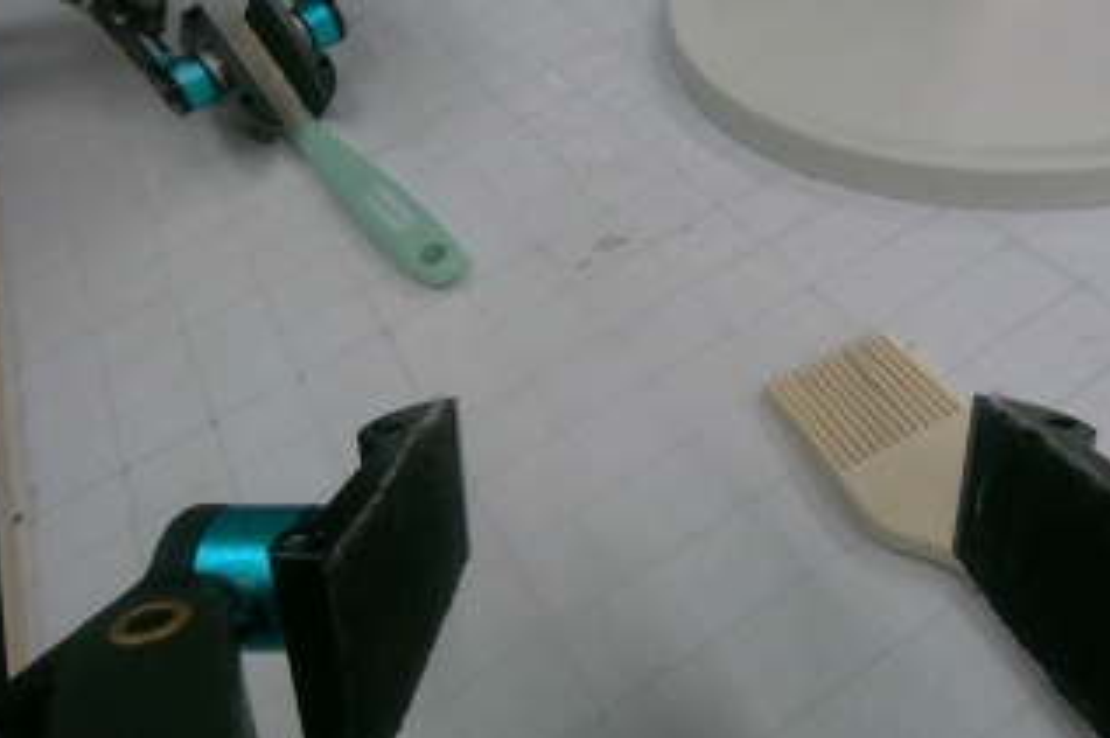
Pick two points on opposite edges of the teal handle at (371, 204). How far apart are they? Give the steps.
Actual size ≈ 1.7 cm
Edge pixels: (353, 223), (393, 184)
Size in pixels = sqrt((393 - 353)^2 + (223 - 184)^2) = 56 px
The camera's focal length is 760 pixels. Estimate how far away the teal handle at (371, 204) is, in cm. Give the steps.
Distance from the camera = focal length * actual size / size in pixels = 760 * 1.7 / 56 = 23.1 cm
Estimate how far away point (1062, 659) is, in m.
0.08
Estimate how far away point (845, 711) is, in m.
0.13
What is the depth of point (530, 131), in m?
0.24
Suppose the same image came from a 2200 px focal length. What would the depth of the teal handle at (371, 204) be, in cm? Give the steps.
Distance from the camera = focal length * actual size / size in pixels = 2200 * 1.7 / 56 = 66.8 cm
